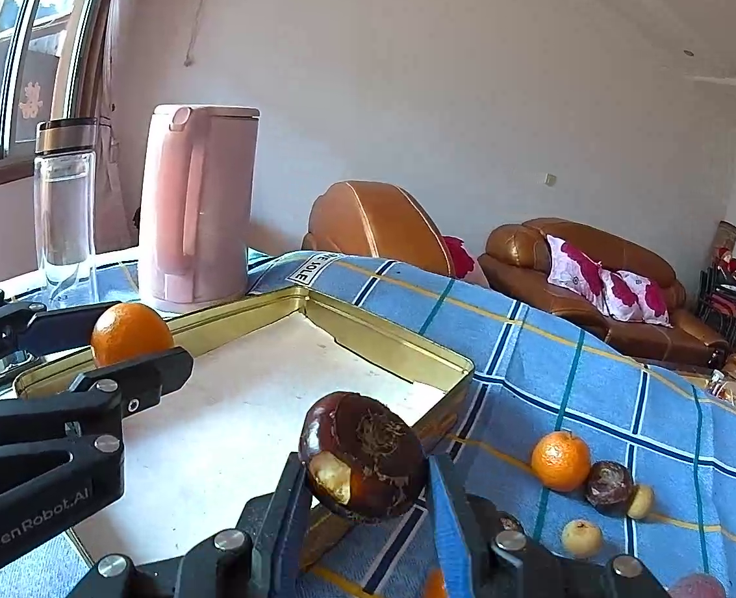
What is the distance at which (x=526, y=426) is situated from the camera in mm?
305

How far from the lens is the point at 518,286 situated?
7.191ft

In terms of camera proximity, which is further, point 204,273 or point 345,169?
point 345,169

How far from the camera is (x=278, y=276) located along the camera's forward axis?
482mm

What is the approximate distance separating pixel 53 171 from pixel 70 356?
18.8 centimetres

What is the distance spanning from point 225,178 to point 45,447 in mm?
359

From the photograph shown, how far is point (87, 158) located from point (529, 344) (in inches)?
18.37

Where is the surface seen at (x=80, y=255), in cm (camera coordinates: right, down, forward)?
(-27.6, -5.4, 31.3)

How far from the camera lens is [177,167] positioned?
0.306m

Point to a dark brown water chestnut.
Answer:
[362,456]

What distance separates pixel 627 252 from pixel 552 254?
0.925 m

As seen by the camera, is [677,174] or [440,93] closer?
[440,93]

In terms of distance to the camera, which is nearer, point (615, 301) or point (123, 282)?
point (123, 282)

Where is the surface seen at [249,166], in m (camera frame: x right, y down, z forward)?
(-0.129, -0.150, 0.412)

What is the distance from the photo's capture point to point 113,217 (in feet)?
6.502

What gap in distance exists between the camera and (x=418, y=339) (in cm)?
33.2

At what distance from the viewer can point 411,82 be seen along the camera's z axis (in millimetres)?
2277

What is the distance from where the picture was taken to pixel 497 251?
2559 mm
